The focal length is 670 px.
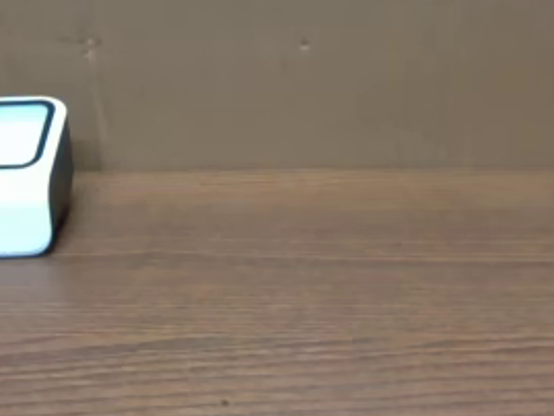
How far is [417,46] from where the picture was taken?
1.955 feet

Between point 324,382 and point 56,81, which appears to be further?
point 56,81

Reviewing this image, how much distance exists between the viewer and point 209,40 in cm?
59.5

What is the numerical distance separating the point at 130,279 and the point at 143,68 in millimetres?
225

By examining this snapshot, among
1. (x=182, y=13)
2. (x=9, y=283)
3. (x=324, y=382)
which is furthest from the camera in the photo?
(x=182, y=13)

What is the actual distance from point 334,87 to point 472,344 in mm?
291

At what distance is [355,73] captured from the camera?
608 mm

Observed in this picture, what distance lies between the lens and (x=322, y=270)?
1.581ft

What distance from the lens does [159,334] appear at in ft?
1.362

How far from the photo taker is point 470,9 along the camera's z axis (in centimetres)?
58.2

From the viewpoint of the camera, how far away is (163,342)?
0.409m

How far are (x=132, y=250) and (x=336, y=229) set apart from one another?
0.527 feet

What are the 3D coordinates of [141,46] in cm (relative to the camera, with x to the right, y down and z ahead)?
(-12.3, -14.6, 59.7)

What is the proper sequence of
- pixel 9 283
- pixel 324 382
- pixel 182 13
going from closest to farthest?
pixel 324 382 < pixel 9 283 < pixel 182 13

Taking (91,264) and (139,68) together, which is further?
(139,68)

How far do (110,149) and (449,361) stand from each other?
0.391 meters

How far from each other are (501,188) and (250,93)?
0.791 ft

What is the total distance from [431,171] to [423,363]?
281 millimetres

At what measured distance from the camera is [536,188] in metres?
0.601

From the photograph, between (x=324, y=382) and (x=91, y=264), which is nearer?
(x=324, y=382)

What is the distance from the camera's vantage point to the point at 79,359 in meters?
0.395

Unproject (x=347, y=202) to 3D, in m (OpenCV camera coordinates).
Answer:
(0.060, -0.005, 0.578)

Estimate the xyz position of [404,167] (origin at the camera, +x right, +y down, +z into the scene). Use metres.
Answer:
(0.122, -0.039, 0.646)
